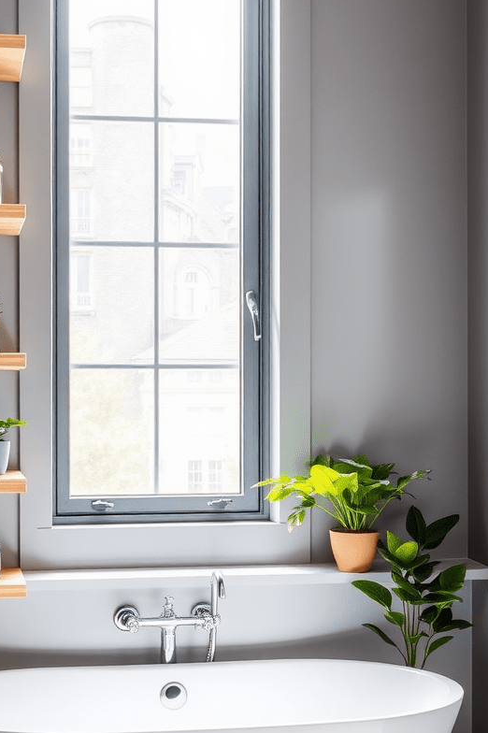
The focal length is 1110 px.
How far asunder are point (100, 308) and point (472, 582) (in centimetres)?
126

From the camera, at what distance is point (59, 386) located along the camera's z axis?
2944 millimetres

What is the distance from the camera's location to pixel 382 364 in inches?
121

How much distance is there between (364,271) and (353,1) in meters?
0.73

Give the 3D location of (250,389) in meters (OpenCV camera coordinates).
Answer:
(0.02, 0.06, 3.06)

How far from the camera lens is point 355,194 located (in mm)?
3056

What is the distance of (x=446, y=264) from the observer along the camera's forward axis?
312cm

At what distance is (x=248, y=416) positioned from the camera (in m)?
3.06

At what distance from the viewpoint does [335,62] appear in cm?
305

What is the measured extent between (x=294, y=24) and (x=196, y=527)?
1.36 meters

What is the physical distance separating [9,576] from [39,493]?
9.6 inches

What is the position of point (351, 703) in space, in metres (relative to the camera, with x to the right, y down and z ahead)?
(0.27, 0.85, 2.79)

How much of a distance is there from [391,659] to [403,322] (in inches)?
36.2

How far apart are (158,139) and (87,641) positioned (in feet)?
4.45

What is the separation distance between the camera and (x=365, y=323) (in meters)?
3.06

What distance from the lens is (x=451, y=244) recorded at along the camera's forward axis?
10.3ft

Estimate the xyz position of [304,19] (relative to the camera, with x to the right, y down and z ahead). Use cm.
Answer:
(16, -92, 301)

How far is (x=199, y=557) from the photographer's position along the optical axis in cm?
295
